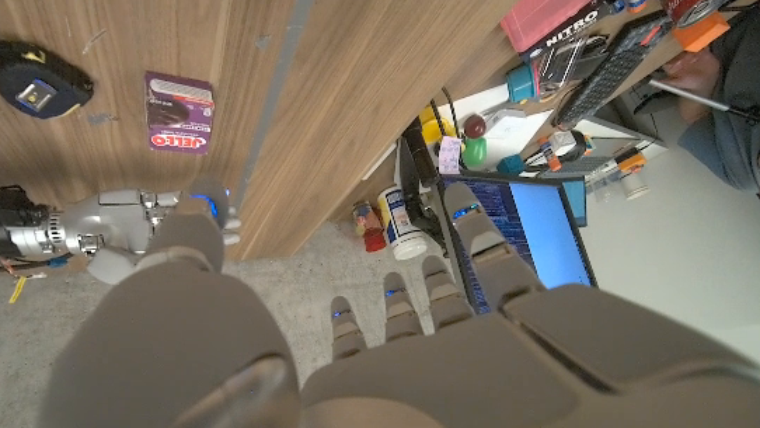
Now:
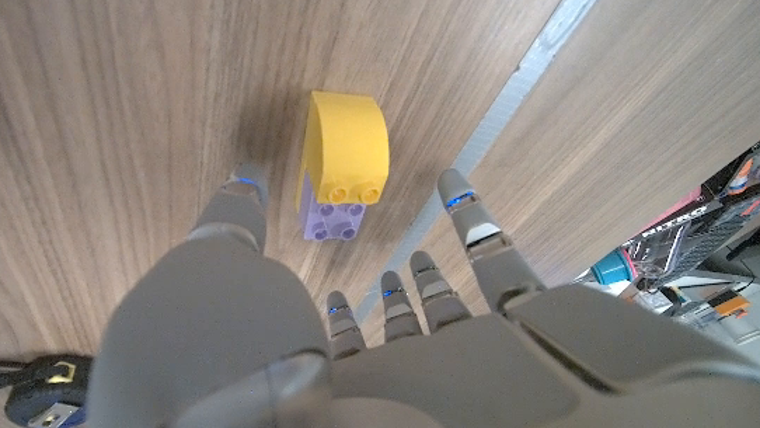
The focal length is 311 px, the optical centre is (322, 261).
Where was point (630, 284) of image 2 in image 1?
[544, 118]
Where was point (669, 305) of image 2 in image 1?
[573, 144]
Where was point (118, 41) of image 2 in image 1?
out of view
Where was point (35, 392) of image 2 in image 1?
[16, 64]
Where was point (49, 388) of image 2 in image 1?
[28, 62]
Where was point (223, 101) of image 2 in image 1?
out of view
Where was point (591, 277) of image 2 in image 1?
[507, 95]
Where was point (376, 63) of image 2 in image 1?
out of view
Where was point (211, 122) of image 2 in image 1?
out of view
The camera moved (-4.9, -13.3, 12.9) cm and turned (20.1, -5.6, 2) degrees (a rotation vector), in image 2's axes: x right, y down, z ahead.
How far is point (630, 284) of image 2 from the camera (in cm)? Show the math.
Match in image 1: (544, 118)
Lens distortion: small, but non-square pixels can throw off triangulation
Estimated depth: about 80.8 cm
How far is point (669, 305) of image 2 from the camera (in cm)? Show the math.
Match in image 1: (573, 144)
Lens distortion: small, but non-square pixels can throw off triangulation
Estimated depth: about 86.3 cm
